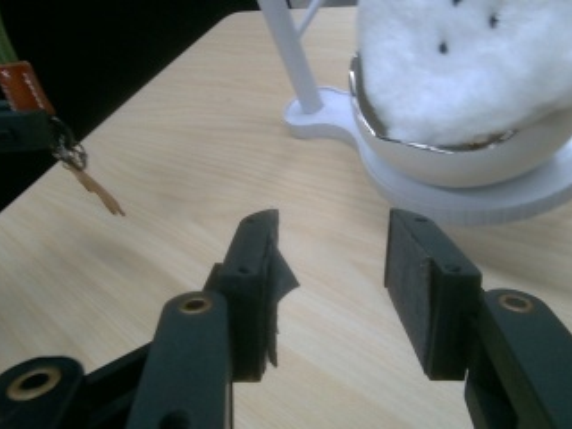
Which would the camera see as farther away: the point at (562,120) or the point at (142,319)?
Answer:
Comparing the point at (142,319) and the point at (562,120), the more distant object is the point at (142,319).
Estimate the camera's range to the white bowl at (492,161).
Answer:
The z-distance from the camera to the white bowl at (492,161) is 195mm.
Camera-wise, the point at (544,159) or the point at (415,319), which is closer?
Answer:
Checking the point at (544,159) against the point at (415,319), the one with less depth is the point at (415,319).
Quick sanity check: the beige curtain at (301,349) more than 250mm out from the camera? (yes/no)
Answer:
I can't tell, because I don't see any beige curtain.
